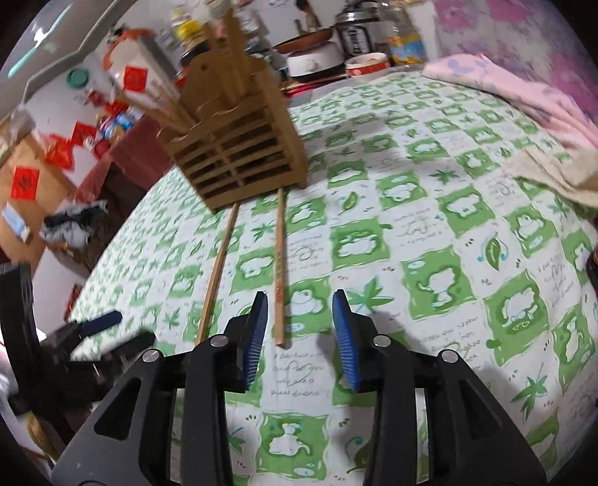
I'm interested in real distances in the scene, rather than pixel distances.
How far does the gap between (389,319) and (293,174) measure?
18.2cm

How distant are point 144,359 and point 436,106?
1.394 ft

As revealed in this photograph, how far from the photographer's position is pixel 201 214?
0.32m

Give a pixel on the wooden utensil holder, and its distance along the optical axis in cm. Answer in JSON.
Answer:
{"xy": [239, 149], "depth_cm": 22.9}

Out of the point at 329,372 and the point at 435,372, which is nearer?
the point at 435,372

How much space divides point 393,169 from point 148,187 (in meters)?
1.93

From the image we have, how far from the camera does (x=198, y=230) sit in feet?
0.96

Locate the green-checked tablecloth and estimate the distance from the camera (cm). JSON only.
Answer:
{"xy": [429, 239], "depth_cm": 14.6}

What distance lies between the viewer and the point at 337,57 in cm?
64.2

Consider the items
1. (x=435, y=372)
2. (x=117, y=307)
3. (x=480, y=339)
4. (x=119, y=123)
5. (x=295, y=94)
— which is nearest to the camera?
(x=435, y=372)

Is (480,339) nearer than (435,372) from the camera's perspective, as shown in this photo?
No

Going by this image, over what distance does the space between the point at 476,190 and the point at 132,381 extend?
24.7 cm

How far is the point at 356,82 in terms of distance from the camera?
49.5 centimetres

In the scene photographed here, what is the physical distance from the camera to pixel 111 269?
1.182 ft

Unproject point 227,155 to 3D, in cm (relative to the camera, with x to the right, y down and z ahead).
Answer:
(-8.1, -9.4, 23.8)

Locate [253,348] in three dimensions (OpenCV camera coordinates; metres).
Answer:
(-0.019, 0.044, 0.085)

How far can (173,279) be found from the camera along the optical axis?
24.1 centimetres

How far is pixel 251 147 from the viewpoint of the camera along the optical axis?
0.23 metres

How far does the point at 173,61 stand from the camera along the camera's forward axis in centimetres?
168.1
